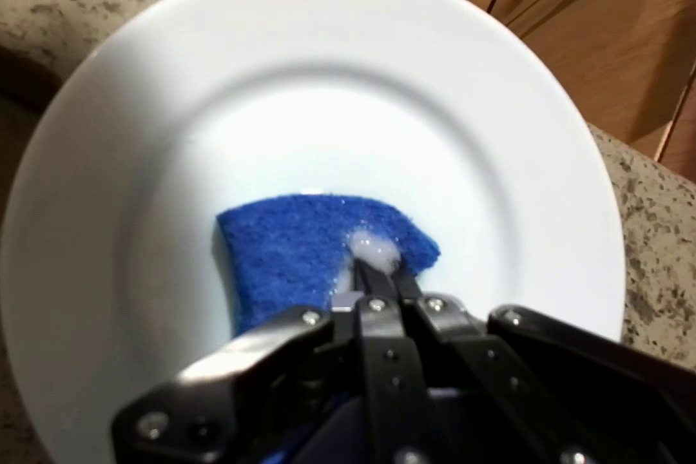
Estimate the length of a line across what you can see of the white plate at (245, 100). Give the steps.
True size: about 21.1 cm
Opposite edges: (0, 263), (584, 123)
Size in the image = sqrt((584 - 0)^2 + (263 - 123)^2) = 601 px
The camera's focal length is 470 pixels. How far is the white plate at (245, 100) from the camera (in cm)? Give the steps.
Depth = focal length * true size / size in the image = 470 * 21.1 / 601 = 16.5 cm
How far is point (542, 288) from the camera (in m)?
0.18
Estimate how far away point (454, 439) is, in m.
0.08
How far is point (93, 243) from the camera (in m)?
0.16
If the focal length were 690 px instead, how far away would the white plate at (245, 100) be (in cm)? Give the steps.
Depth = focal length * true size / size in the image = 690 * 21.1 / 601 = 24.2 cm
